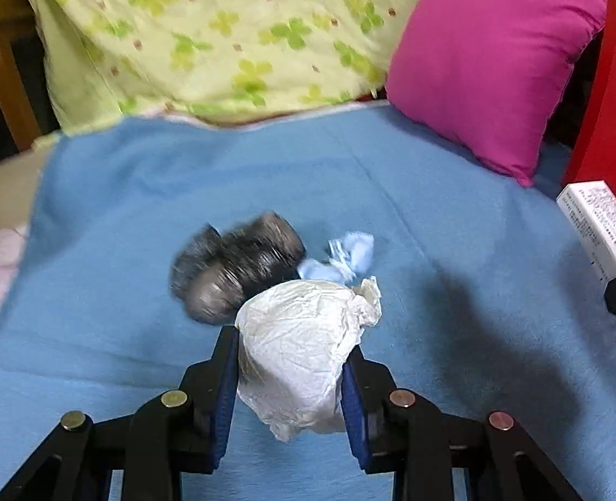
Q1. How far away from the viewer does the spot at <427, 264> sit?
(a) 0.30 m
(b) 0.05 m
(c) 0.16 m
(d) 0.09 m
A1. (a)

Q2. camera to the spot at <550, 175> distance pls
(a) 0.27 m
(b) 0.42 m
A2. (b)

Q3. Could you estimate how far the spot at <174, 38> is from the camera?
(a) 0.64 m
(b) 0.43 m
A3. (a)

Q4. Is the spot at <380, 290> less than 0.2 m out from the lens?
(a) No
(b) Yes
A4. (a)

Q5. Next: the spot at <420, 269> or the spot at <408, 219>, which is closer to the camera?
(a) the spot at <420, 269>
(b) the spot at <408, 219>
A5. (a)

